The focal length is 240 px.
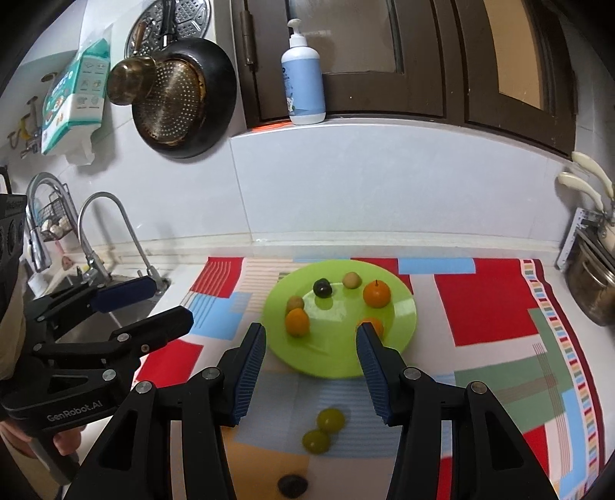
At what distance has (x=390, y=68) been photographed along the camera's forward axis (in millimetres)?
290

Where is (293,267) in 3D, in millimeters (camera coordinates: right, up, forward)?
(-32, -5, 423)

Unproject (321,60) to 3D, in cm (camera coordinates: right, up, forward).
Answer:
(1.8, 35.6, 29.9)

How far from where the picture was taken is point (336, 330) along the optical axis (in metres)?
0.312

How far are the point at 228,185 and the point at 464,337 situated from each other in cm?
45.1

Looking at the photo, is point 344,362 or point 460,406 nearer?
point 460,406

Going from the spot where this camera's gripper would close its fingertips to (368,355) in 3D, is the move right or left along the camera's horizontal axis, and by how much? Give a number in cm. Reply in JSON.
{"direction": "right", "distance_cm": 2.3}

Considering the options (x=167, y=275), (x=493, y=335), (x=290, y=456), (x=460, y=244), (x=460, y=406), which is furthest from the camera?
(x=167, y=275)

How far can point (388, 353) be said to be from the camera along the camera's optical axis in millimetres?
86

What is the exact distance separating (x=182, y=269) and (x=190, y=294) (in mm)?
131

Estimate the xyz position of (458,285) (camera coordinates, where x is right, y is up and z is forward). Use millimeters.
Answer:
(252, -36, 348)

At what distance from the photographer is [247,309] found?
1.196ft

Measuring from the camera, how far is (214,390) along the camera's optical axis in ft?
0.217

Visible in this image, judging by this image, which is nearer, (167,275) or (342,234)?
(342,234)

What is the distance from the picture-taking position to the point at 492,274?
34.7cm

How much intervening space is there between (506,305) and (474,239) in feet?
0.461

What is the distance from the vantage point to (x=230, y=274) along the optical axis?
1.429 ft

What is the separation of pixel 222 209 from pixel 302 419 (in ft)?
1.229

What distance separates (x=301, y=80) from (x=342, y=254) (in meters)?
0.302

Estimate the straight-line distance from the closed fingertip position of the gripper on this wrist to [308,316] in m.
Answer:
0.183

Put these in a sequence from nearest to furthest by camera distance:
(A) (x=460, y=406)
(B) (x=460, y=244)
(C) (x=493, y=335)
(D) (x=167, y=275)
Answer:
(A) (x=460, y=406) → (C) (x=493, y=335) → (B) (x=460, y=244) → (D) (x=167, y=275)

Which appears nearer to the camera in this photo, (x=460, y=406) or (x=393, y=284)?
(x=460, y=406)

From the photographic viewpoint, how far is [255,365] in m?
0.092

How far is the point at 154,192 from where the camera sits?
16.11 inches

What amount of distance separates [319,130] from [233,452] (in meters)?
0.432

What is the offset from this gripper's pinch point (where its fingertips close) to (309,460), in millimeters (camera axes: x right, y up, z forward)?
(-3, -161, 50)

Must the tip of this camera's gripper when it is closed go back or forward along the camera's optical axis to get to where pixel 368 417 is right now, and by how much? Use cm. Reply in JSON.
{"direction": "forward", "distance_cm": 8.3}
